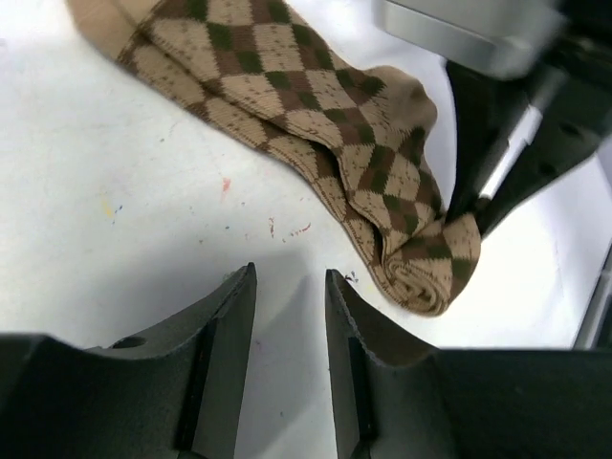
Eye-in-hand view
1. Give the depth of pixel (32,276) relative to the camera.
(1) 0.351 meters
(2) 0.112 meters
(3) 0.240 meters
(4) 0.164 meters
2
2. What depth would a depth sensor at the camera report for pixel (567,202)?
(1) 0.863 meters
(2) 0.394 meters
2
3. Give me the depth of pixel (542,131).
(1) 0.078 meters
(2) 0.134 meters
2
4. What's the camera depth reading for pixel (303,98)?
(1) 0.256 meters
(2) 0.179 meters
2
